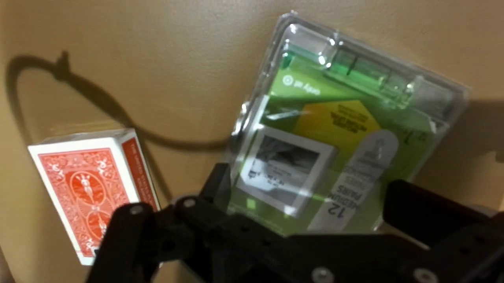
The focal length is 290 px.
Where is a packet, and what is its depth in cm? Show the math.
Position in the image: (334, 133)
Opposite edges: (242, 105), (412, 177)
Apparent size = √((412 − 242)² + (177 − 105)²) = 185 px
True size ≈ 9.4 cm
Distance = focal length × true size ÷ apparent size = 290 × 9.4 ÷ 185 = 14.7 cm
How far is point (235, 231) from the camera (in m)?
0.089
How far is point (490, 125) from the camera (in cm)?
14.4
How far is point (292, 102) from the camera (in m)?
0.146
